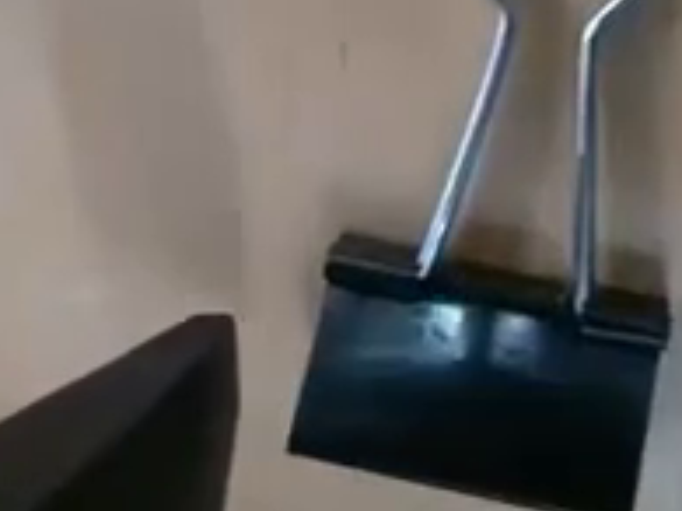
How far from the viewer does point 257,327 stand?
0.117 m

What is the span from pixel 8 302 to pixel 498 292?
5.2 centimetres

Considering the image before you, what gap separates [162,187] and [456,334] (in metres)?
0.032

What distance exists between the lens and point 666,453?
4.46 inches

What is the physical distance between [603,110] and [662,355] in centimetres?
2.3

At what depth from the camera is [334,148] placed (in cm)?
10.4

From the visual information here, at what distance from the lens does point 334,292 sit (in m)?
0.107

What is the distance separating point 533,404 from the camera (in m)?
0.105

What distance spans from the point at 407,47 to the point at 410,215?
17 mm

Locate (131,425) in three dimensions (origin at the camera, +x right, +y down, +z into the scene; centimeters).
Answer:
(-1.4, 1.2, 8.2)

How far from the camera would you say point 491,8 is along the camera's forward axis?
3.69 inches

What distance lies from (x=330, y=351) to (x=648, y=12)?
43mm

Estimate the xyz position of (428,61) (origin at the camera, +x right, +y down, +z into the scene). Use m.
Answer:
(0.008, -0.017, 0.098)

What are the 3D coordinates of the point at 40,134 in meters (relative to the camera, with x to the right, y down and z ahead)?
(-0.028, -0.012, 0.111)

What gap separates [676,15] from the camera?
0.090m

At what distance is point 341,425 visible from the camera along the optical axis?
0.363 ft

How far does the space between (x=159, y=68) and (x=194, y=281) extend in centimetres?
2.3

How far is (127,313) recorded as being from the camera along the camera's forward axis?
120mm
